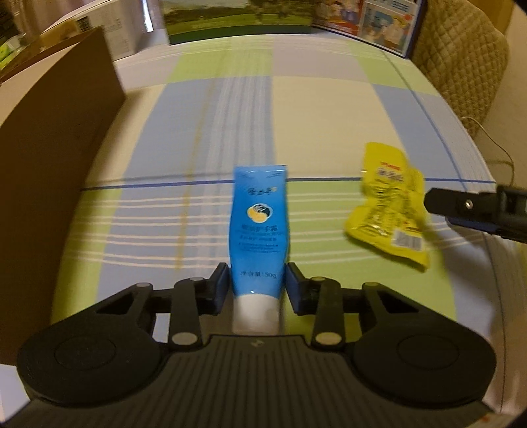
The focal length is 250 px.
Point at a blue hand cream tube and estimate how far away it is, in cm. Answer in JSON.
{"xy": [259, 230], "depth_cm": 16.2}
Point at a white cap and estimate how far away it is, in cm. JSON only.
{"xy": [255, 312], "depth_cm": 13.1}
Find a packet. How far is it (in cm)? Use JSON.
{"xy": [390, 220], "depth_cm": 17.4}
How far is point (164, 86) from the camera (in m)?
0.29
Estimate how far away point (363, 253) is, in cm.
17.4
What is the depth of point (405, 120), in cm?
25.6
